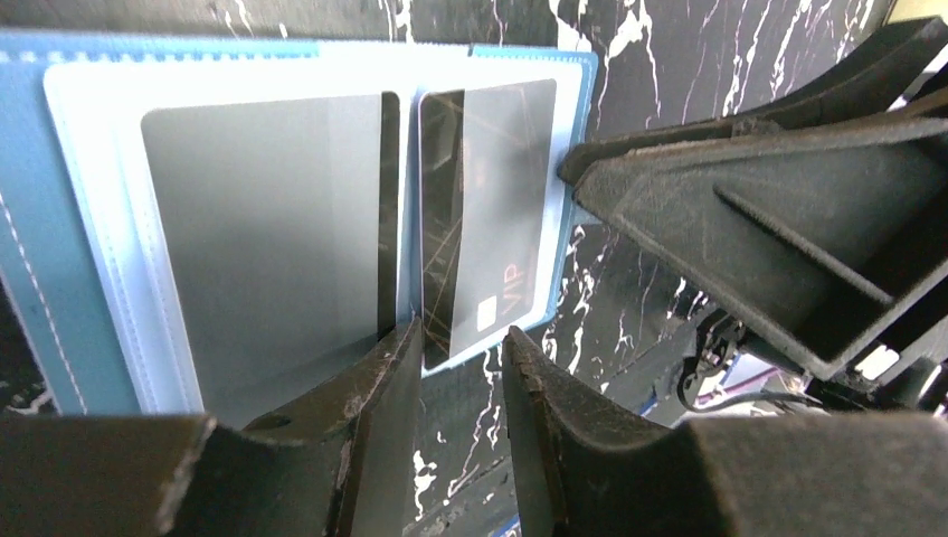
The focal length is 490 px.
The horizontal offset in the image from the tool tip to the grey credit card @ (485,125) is 0.008 metres to the right.
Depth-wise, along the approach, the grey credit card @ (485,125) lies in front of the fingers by 0.033 metres.
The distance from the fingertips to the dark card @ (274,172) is 0.073 metres.
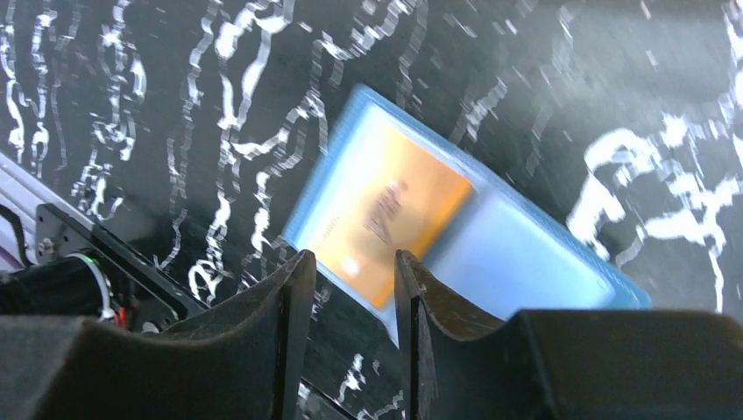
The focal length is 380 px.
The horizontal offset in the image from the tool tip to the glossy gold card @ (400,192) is 0.022 metres to the right.
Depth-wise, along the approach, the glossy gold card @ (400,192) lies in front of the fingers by 0.044 metres.
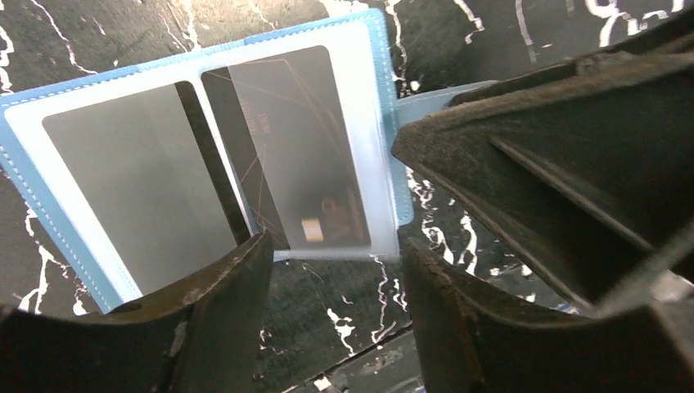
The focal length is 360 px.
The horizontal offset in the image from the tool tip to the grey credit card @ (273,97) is 0.025 metres to the left.
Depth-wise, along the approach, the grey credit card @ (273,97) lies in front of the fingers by 0.043 metres.
